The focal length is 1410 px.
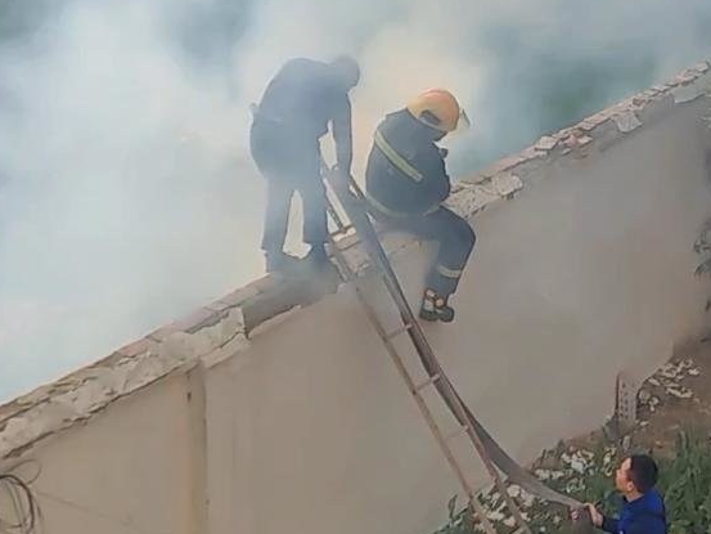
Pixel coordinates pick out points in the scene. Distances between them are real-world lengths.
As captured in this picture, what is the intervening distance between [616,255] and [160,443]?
4.17 m

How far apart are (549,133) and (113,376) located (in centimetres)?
630

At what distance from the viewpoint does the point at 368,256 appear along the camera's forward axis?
6.54m

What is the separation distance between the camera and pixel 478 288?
294 inches

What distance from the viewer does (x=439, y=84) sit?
430 inches

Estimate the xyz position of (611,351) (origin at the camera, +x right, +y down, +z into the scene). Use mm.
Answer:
(1609, 534, 8875)

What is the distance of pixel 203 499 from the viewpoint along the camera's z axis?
567cm

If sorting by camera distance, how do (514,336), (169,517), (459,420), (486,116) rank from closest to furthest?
(169,517) → (459,420) → (514,336) → (486,116)

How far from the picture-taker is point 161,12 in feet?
35.3

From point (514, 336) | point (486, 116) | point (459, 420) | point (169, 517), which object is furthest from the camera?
point (486, 116)

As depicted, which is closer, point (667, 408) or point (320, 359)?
point (320, 359)

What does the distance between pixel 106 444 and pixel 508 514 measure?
292cm

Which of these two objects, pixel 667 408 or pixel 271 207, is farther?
pixel 667 408

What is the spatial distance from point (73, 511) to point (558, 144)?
3940 millimetres

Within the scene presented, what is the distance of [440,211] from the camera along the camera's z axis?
22.7ft

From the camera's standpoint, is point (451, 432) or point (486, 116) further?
point (486, 116)

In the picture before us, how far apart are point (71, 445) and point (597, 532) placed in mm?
2862

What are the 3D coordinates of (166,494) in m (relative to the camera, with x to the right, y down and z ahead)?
(-0.75, 0.90, 5.52)

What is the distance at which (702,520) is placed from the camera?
296 inches

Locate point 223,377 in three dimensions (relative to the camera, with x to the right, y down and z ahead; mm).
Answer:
(-535, 447, 5660)

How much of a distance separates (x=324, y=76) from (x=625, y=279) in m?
3.46

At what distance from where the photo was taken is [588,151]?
8.16 m

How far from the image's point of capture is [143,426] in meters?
5.32
